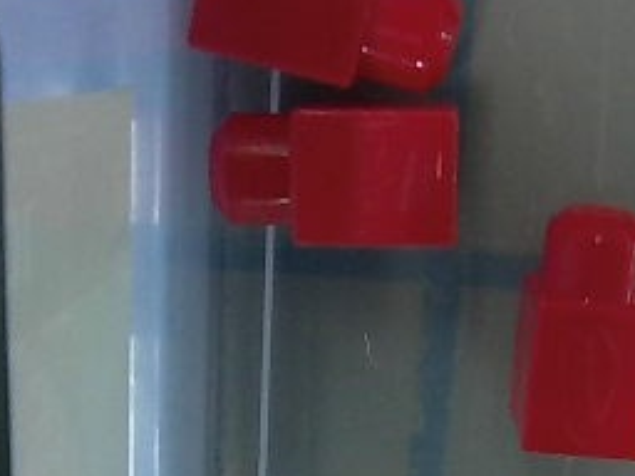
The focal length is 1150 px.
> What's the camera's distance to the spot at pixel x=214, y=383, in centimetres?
30.9 cm
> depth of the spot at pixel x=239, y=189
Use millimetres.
267 mm
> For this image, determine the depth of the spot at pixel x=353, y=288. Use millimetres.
303 mm
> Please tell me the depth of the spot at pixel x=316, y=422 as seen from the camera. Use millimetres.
310 mm
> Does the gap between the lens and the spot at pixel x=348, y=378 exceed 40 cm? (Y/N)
N
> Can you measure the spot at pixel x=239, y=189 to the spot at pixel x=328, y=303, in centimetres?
5.1 cm
